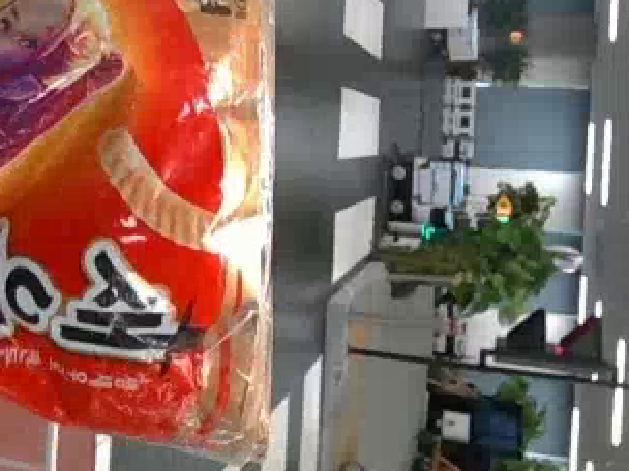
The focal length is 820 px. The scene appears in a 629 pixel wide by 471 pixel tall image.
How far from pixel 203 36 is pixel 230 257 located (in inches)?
1.79

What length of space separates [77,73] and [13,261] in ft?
0.130

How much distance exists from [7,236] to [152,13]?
2.06 inches

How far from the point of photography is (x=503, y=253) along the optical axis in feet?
23.801

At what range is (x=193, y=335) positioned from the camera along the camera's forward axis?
16.8 centimetres

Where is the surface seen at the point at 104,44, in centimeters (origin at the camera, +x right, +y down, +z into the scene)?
(-4.1, -3.7, 15.2)

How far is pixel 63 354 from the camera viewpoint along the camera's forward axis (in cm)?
16.5

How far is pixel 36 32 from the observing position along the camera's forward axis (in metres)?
0.152

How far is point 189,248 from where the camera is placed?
0.160 m

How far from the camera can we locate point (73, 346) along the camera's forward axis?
0.164 metres

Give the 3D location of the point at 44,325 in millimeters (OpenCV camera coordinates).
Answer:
(-55, 18, 163)

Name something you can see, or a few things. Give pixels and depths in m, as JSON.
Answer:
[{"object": "orange bag", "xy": [114, 93], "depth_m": 0.152}]

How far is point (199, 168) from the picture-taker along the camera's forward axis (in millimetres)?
159

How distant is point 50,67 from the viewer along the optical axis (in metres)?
0.150
